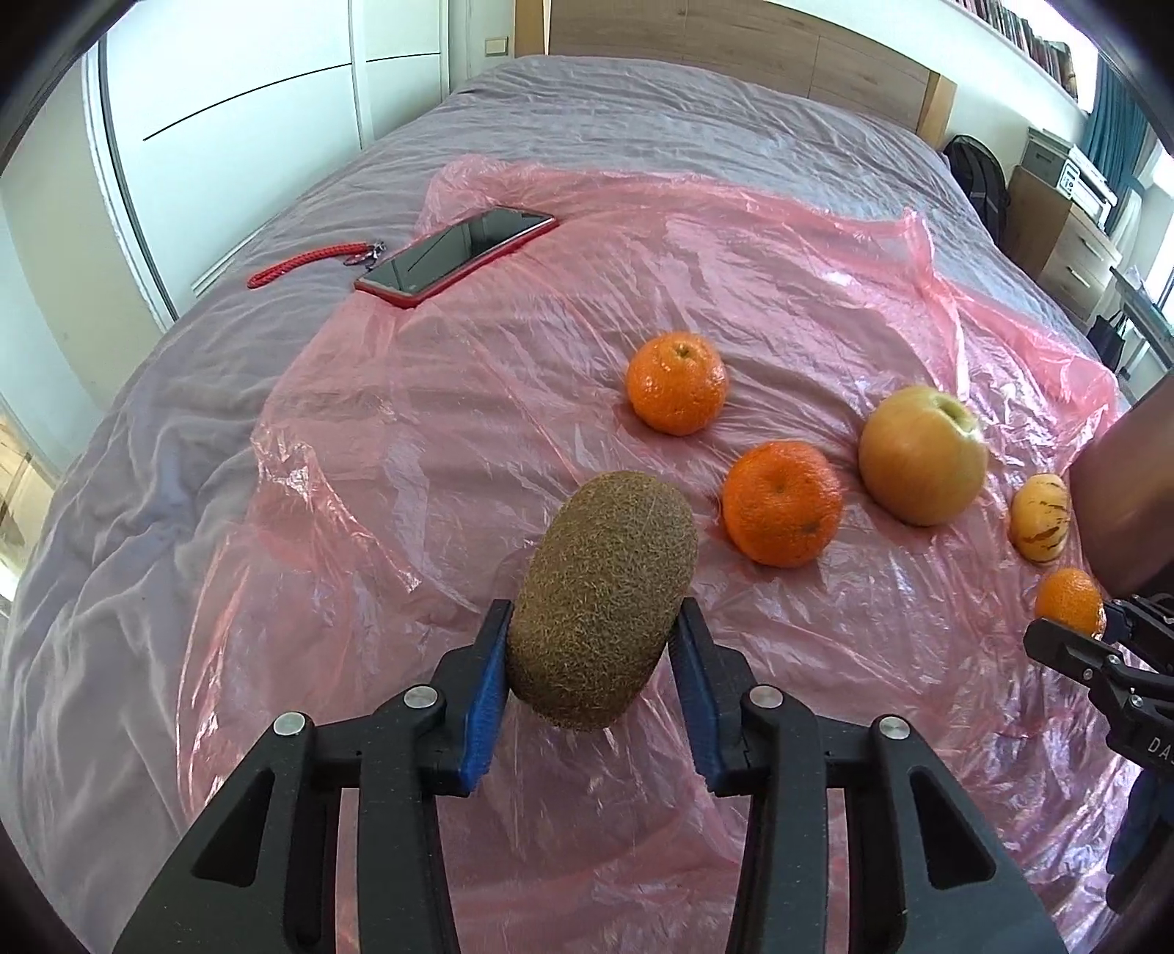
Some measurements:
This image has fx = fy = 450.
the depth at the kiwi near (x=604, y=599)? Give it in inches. 3.9 in
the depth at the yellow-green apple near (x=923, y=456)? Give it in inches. 6.0 in
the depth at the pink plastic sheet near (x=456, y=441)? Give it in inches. 6.8 in
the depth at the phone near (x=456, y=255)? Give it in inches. 11.1 in
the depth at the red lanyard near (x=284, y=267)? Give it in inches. 10.7 in
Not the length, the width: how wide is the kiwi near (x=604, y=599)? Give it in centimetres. 3.8 cm
